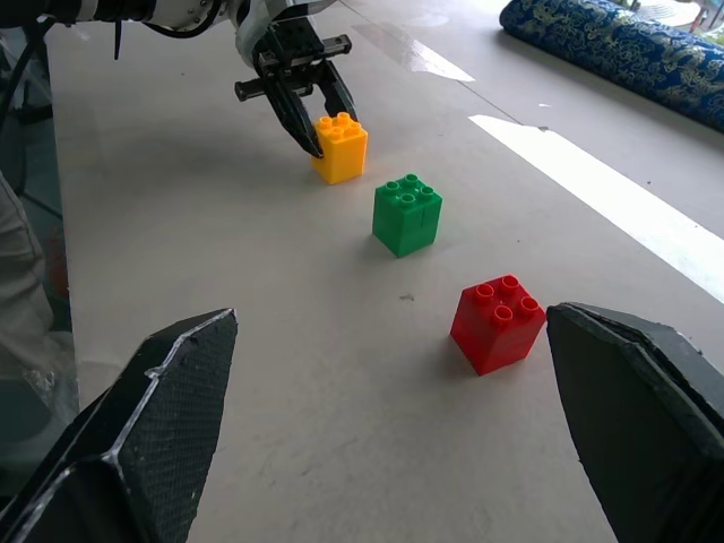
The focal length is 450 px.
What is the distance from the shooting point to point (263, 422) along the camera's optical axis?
207 mm

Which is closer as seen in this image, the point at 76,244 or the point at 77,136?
the point at 76,244

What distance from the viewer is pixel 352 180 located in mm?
333

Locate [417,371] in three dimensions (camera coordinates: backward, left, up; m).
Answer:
(-0.225, -0.030, -0.051)

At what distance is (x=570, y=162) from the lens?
353mm

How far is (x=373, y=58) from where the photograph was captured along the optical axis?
488mm

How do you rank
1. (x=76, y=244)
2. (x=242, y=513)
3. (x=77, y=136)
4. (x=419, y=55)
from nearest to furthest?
1. (x=242, y=513)
2. (x=76, y=244)
3. (x=77, y=136)
4. (x=419, y=55)

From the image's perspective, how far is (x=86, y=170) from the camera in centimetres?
34.7

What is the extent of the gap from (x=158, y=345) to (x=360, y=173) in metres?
0.277

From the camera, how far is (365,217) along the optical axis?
30.7cm

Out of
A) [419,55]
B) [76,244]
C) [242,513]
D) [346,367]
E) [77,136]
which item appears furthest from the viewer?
[419,55]

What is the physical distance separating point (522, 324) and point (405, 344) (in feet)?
0.203

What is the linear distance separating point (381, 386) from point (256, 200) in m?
0.168

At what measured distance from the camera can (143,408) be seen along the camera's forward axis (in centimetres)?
6.1

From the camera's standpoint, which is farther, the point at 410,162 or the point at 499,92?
the point at 499,92

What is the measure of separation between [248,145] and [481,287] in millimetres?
239

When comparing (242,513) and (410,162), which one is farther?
(410,162)

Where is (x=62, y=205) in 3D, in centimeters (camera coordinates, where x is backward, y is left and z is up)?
(-31.9, 21.4, 4.8)

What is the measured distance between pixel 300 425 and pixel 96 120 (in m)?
0.353

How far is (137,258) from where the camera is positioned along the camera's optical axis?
11.03 inches

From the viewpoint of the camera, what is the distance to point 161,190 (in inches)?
12.87

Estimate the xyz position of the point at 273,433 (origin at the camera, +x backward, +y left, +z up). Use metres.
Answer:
(-0.203, 0.039, -0.075)

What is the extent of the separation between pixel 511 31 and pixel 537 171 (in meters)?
0.277
